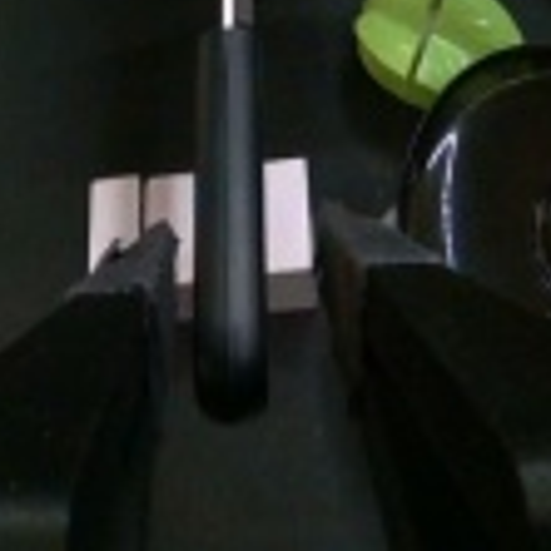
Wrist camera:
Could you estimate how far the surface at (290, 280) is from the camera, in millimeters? About 320 millimeters
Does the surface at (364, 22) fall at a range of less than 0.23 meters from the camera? Nope
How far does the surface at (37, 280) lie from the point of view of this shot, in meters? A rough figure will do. About 0.36 meters
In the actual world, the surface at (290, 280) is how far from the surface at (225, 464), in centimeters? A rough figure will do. About 6 centimeters
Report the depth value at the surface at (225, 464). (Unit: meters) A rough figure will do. About 0.33 meters
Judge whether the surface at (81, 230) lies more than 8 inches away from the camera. Yep
